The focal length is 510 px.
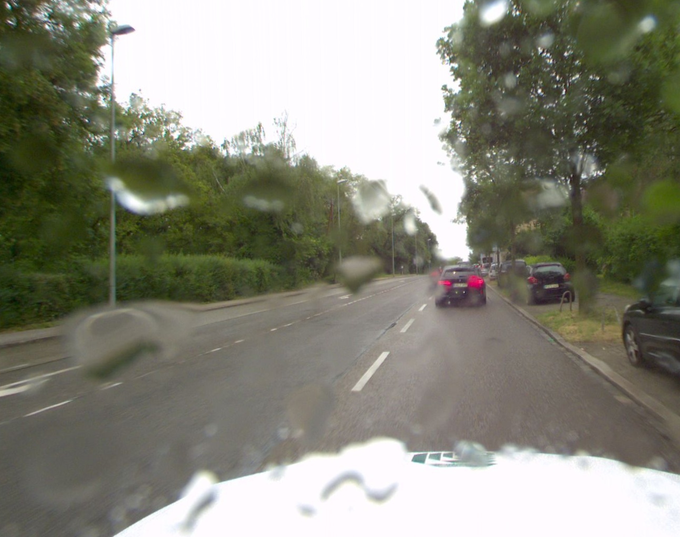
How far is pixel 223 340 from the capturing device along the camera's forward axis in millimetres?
12100

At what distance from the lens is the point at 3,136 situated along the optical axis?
586 inches

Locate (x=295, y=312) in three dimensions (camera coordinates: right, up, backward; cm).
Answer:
(-138, -156, -1911)

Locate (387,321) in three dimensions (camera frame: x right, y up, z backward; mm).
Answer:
(1457, -1466, -14271)

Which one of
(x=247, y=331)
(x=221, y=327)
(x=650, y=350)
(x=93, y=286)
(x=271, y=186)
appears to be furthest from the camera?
(x=271, y=186)

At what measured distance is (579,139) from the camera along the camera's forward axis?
9.95m

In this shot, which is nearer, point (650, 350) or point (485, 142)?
point (650, 350)

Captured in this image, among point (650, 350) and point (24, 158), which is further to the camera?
point (24, 158)

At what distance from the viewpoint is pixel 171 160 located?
44882 millimetres

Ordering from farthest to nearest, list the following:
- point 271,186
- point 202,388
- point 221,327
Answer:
1. point 271,186
2. point 221,327
3. point 202,388

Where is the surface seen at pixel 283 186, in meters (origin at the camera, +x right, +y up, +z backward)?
(-3.56, 5.78, -37.91)

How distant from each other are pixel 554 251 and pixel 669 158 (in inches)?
440

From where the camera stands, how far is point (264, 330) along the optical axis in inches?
526

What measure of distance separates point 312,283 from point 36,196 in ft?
96.7

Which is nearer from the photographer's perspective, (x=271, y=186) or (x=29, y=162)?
(x=29, y=162)

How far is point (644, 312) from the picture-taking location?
585cm

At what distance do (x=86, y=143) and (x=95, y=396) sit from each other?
16122 millimetres

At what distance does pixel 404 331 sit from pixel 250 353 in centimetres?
367

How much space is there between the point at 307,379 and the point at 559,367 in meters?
3.57

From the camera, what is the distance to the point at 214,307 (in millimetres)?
26092

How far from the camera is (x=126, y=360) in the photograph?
10.1 m

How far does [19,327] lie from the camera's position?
18007mm

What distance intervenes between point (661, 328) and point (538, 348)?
3.19 metres
